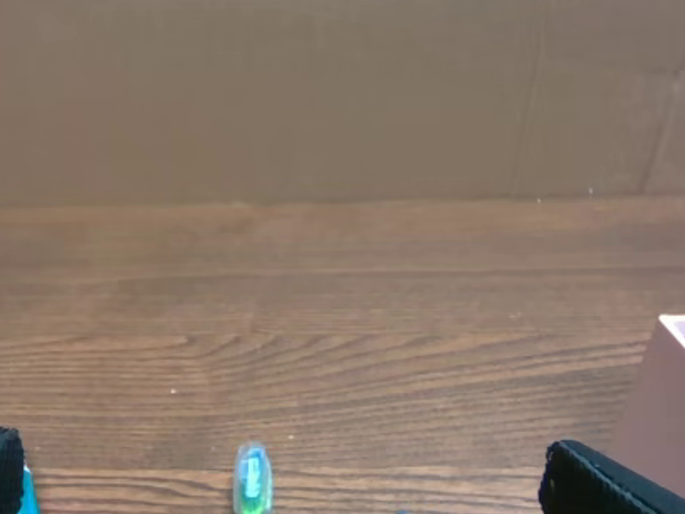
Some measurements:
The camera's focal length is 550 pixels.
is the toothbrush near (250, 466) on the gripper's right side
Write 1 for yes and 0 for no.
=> 0
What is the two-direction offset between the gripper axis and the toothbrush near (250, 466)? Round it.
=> 1 centimetre left, 14 centimetres down.
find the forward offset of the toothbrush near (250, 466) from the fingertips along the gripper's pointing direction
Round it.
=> 13 centimetres forward.
